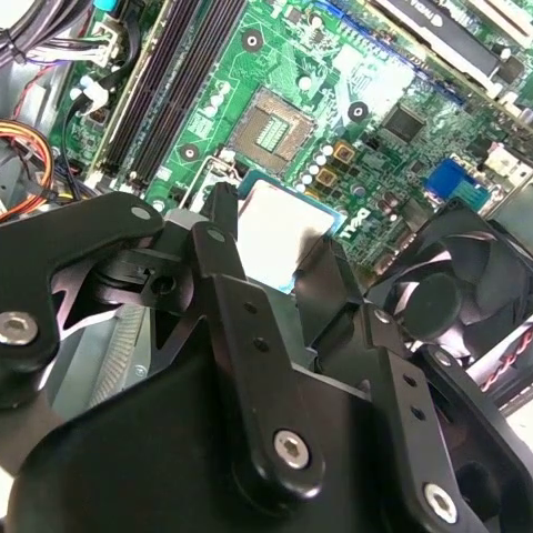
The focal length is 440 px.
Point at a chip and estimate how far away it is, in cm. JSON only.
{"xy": [403, 124], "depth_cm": 26.8}
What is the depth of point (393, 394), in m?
0.087
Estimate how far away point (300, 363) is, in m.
0.134
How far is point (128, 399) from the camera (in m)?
0.066
